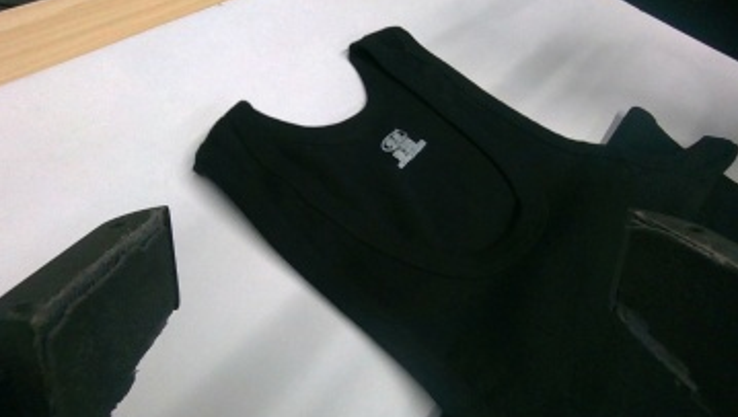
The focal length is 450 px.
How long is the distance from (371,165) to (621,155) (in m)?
0.196

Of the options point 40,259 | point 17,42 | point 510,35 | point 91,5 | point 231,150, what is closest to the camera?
point 40,259

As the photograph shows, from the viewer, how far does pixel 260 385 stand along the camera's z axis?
0.643 ft

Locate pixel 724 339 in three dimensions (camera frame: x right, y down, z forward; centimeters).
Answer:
(5.3, 2.0, 6.9)

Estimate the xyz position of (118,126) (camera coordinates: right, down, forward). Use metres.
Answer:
(-0.146, -0.048, 0.252)

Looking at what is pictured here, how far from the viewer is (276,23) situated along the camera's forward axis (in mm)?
340

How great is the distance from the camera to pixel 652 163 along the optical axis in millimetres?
333

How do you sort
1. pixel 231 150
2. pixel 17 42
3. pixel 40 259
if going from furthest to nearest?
1. pixel 17 42
2. pixel 231 150
3. pixel 40 259

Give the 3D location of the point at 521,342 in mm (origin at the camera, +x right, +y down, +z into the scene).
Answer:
(79, 69, 237)

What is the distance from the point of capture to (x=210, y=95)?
11.11 inches

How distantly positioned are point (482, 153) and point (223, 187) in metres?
0.174

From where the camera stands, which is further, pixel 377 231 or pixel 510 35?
pixel 510 35

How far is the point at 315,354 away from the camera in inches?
8.24

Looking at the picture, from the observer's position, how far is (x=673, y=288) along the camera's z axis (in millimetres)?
76

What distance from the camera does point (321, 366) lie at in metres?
0.207

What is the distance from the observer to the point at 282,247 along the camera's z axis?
0.232m

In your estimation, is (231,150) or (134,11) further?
(134,11)

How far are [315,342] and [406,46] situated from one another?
24.5 cm

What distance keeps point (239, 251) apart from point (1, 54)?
22.9cm

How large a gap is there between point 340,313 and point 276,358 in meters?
0.037

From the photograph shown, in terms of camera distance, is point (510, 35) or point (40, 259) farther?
point (510, 35)

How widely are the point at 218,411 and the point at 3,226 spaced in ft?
0.446

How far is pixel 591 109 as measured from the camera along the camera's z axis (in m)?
0.376
